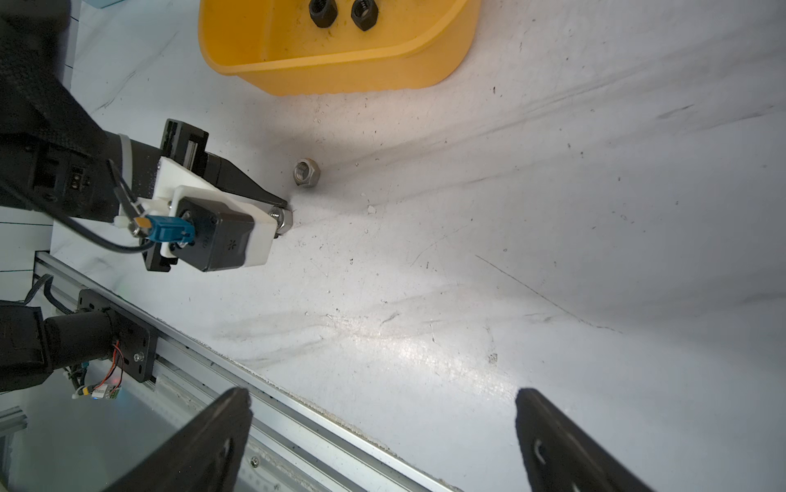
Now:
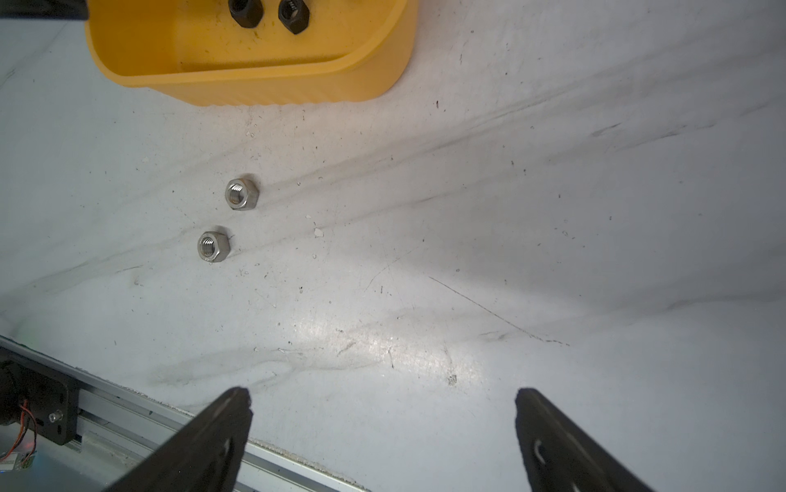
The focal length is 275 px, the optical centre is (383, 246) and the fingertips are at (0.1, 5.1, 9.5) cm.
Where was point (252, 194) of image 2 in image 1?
[314, 173]
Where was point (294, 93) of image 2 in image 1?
[359, 81]
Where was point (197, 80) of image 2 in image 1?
[283, 66]
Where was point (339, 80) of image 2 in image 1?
[401, 66]
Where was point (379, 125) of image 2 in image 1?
[436, 111]
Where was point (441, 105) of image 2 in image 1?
[497, 91]
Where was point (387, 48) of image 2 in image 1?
[451, 33]
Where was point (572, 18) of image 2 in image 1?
[642, 1]
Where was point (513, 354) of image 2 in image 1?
[558, 337]
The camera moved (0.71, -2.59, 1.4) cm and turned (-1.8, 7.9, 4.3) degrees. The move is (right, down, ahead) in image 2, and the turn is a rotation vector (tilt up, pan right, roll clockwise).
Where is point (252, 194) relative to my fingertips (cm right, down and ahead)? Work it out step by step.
Match in image 1: (314, 173)
Lens distortion: small, but non-square pixels can throw off triangulation
Estimated depth ≈ 23.4 cm
Right of the camera ≈ -11.1 cm
Down from the camera ≈ -4.1 cm
From the fingertips = (right, down, depth) − fingertips = (-11.1, -4.1, 23.4) − (0.1, 5.1, 9.5) = (-11.2, -9.2, 13.9) cm
Between the fingers? no
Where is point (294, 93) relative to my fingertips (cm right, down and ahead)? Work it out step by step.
Match in image 1: (359, 81)
Lens distortion: small, but non-square pixels can throw off triangulation
Estimated depth ≈ 19.0 cm
Right of the camera ≈ -6.1 cm
Down from the camera ≈ -9.8 cm
From the fingertips = (right, down, depth) − fingertips = (-6.1, -9.8, 19.0) − (0.1, 5.1, 9.5) = (-6.2, -14.9, 9.5) cm
Between the fingers? no
